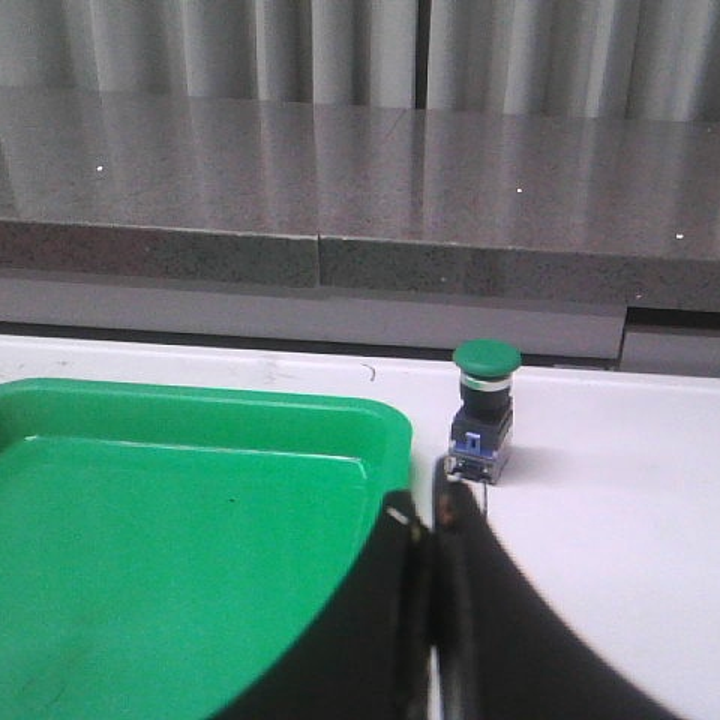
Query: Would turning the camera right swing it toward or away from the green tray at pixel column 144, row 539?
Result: away from
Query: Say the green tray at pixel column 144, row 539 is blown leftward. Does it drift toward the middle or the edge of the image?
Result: the edge
